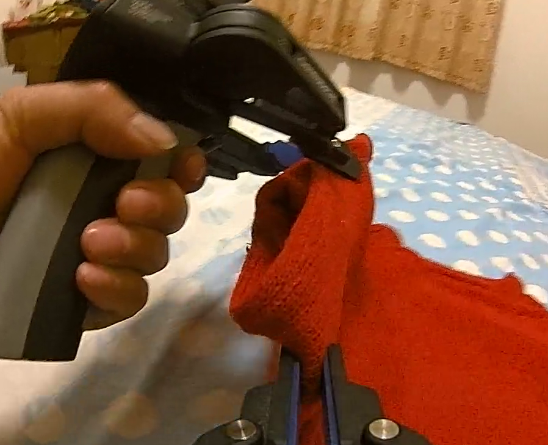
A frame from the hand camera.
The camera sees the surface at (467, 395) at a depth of nineteen centimetres.
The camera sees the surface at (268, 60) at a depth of twelve centimetres.
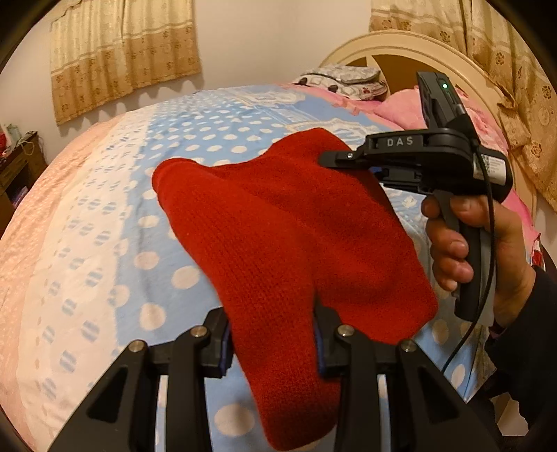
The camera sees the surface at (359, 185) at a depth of seventeen centimetres.
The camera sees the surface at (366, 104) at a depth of eighty-three centimetres.
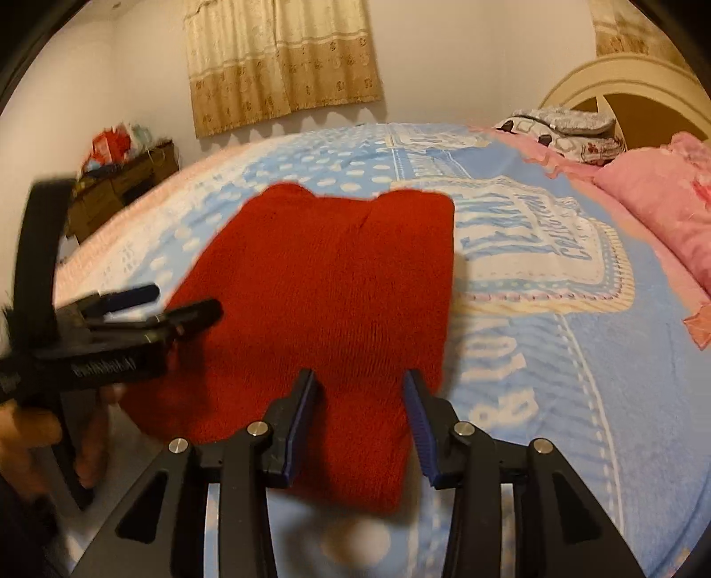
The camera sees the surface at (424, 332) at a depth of fourteen centimetres.
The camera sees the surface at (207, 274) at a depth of eighteen centimetres.
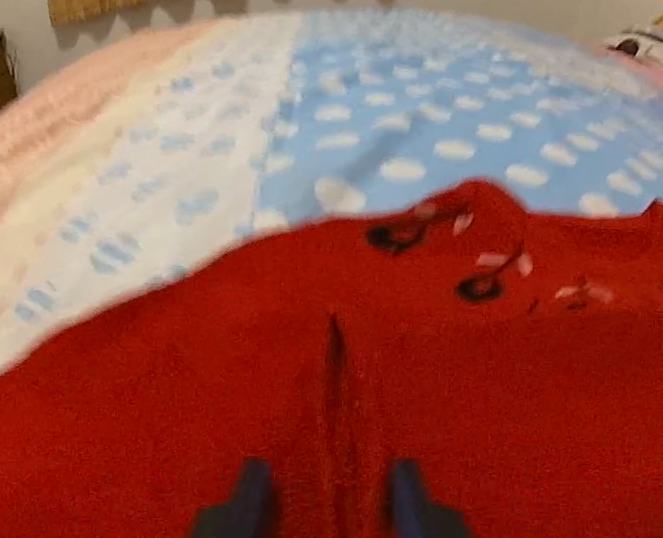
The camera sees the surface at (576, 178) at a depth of twenty-eight centimetres.
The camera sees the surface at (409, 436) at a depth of thirteen centimetres.
